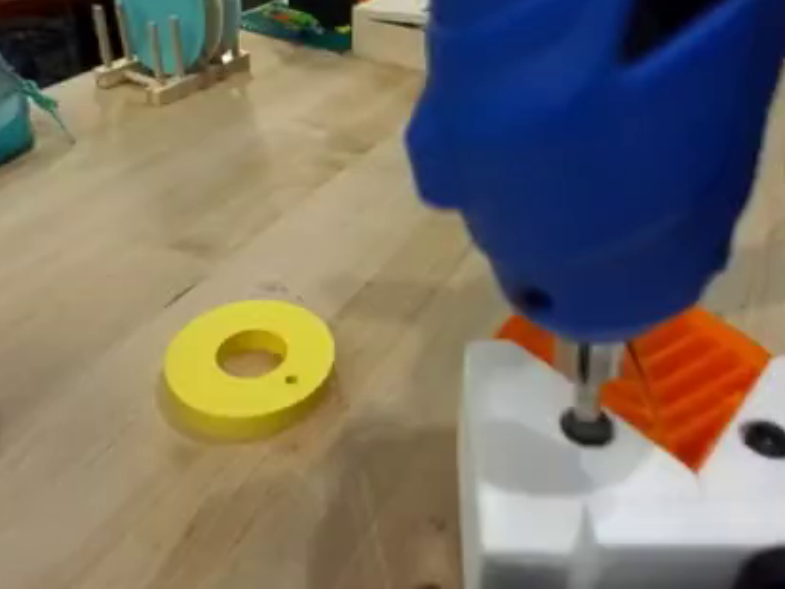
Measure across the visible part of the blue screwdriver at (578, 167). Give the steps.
True size: about 5.5 cm
Endpoints: (410, 157), (755, 178)
Size in the image = sqrt((755 - 410)^2 + (178 - 157)^2) = 346 px
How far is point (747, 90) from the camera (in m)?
0.096
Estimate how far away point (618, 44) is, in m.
0.089
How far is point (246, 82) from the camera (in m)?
0.705
